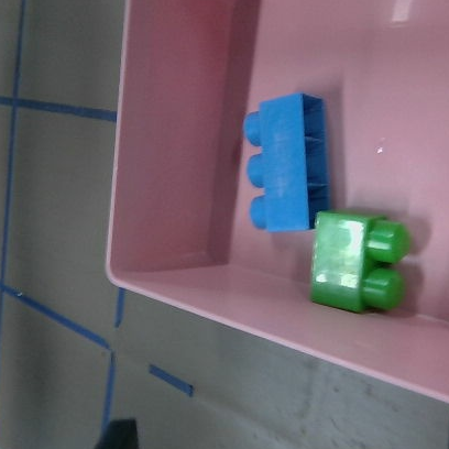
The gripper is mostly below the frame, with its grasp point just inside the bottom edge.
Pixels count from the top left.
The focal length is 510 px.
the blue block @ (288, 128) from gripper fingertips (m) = 0.24
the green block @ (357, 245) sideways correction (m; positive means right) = 0.05
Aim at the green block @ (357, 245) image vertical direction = up
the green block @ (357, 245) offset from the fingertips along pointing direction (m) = 0.18
